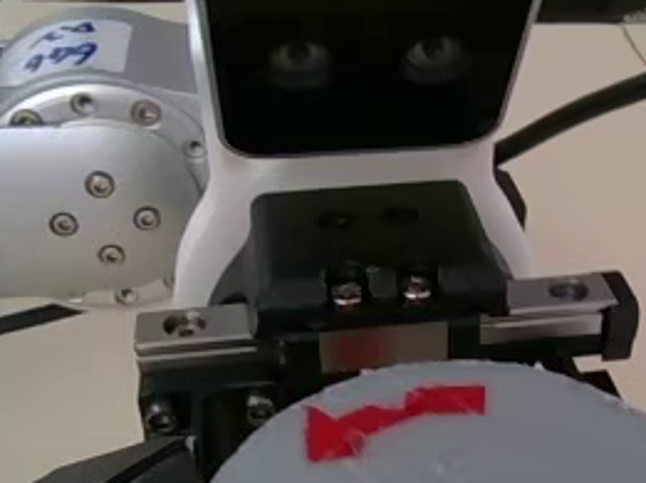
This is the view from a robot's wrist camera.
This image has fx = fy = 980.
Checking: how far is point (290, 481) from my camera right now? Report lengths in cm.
8.2 centimetres
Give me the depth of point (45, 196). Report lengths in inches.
8.1 inches
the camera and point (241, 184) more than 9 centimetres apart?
yes
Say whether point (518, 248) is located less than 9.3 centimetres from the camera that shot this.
no
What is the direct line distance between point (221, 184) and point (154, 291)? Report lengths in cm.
7.8 centimetres
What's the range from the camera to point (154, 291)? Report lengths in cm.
22.8 centimetres
